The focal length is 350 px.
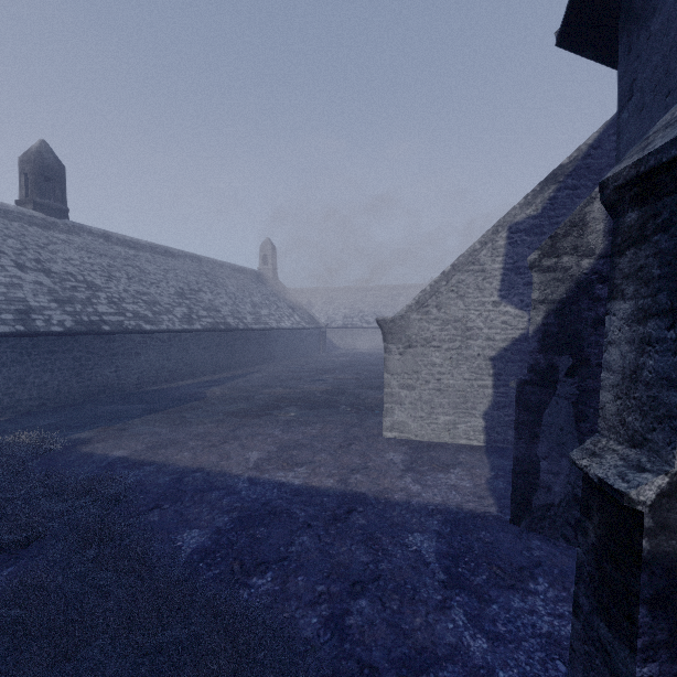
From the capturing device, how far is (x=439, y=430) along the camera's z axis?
9358 millimetres

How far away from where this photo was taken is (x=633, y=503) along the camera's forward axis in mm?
1859

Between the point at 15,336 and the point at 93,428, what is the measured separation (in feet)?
16.1

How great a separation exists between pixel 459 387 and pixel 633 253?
7.33 m

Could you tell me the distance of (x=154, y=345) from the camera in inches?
708

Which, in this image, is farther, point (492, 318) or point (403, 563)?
point (492, 318)

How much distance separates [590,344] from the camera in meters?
4.72

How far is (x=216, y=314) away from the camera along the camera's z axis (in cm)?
2374

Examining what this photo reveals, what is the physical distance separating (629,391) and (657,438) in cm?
31

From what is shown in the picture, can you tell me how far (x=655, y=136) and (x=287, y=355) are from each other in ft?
99.7

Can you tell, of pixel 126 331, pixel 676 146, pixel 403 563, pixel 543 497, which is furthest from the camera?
pixel 126 331

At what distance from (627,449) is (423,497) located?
15.6 feet

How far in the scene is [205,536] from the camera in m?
5.22

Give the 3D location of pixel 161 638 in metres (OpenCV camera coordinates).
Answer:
(-1.65, 2.80, 3.30)

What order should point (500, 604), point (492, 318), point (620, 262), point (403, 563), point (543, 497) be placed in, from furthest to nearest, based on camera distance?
point (492, 318)
point (543, 497)
point (403, 563)
point (500, 604)
point (620, 262)

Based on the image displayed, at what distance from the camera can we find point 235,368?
2444 centimetres

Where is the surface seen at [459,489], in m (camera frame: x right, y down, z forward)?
(2.29, 2.86, 6.69)

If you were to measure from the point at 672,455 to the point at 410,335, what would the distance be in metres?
7.62

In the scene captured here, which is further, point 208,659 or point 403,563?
point 403,563

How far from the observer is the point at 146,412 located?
1258 centimetres

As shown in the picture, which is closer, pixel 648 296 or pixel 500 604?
pixel 648 296

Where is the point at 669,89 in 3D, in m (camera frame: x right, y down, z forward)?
(3.27, -2.46, 3.47)

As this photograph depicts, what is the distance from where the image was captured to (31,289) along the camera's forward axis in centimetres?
1420
